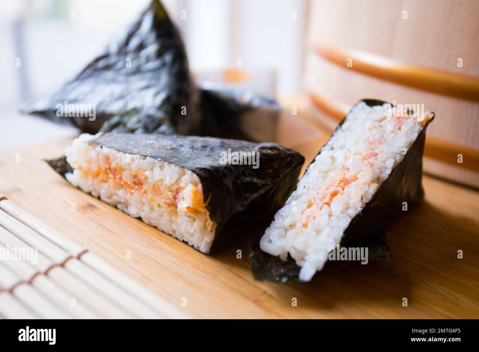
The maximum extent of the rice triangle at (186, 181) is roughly 3.8 inches.
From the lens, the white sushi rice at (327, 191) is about 10.5 inches away.
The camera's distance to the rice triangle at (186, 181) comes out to 10.4 inches.
